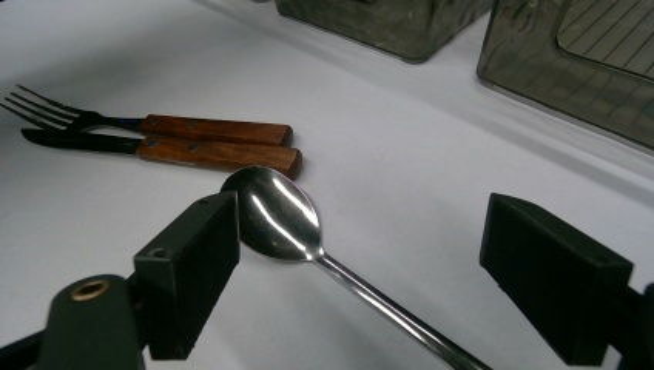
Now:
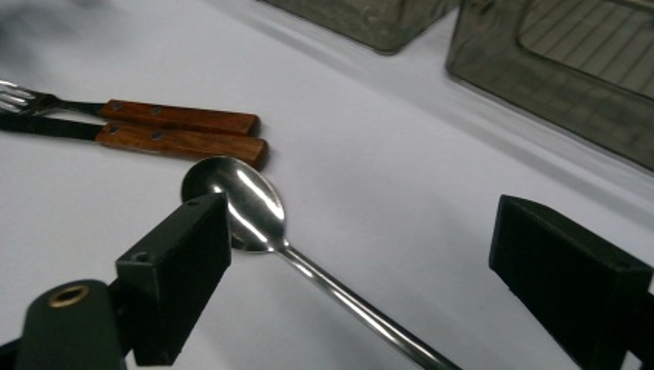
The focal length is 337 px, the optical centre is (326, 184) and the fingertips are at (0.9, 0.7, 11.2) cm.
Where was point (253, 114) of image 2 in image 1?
[286, 125]
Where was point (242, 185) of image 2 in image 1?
[278, 194]
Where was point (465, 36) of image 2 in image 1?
[497, 40]
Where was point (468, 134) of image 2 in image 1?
[503, 139]
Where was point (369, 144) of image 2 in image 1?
[401, 151]
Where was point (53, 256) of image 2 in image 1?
[96, 264]
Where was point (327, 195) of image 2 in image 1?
[362, 202]
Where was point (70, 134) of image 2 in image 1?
[111, 149]
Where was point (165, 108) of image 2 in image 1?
[201, 121]
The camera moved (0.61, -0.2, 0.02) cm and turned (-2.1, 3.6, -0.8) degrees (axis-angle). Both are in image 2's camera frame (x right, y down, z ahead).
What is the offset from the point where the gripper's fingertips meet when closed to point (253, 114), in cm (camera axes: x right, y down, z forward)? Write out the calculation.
Match in image 1: (286, 125)
Lens distortion: small
Without the rotation = (286, 125) rotated by (2.1, -3.6, 0.8) degrees = (265, 111)
Shift in x = 265 − 253 = 12 px
Pixels from centre = 265 − 326 = -61 px
Depth = (focal length × move right − pixels from centre × move ahead) / shift = (337 × 0.61 − (-61) × 0.02) / 12 = (205.57 − (-1.22)) / 12 = 206.79 / 12 = 17.2 cm
Right of the camera = (x − centre x) × depth / focal length = (253 − 326) × 17.2 / 337 = -3.7 cm
Down from the camera = (y − centre y) × depth / focal length = (114 − 184) × 17.2 / 337 = -3.6 cm
Offset = (right, down, depth) − fingertips = (-3.7, -3.6, 17.2) − (0.9, 0.7, 11.2) = (-4.6, -4.3, 6.0) cm
If I closed now, would that point be between the fingertips? no
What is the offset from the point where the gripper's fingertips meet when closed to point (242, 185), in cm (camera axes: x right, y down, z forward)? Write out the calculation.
Match in image 1: (278, 194)
Lens distortion: small
Without the rotation = (278, 194) rotated by (2.1, -3.6, 0.8) degrees = (256, 181)
Shift in x = 256 − 242 = 14 px
Pixels from centre = 256 − 326 = -70 px
Depth = (focal length × move right − pixels from centre × move ahead) / shift = (337 × 0.61 − (-70) × 0.02) / 14 = (205.57 − (-1.4)) / 14 = 206.97 / 14 = 14.8 cm
Right of the camera = (x − centre x) × depth / focal length = (242 − 326) × 14.8 / 337 = -3.7 cm
Down from the camera = (y − centre y) × depth / focal length = (185 − 184) × 14.8 / 337 = 0.0 cm
Offset = (right, down, depth) − fingertips = (-3.7, 0.0, 14.8) − (0.9, 0.7, 11.2) = (-4.6, -0.7, 3.6) cm
If I closed now, would that point be between the fingertips? no
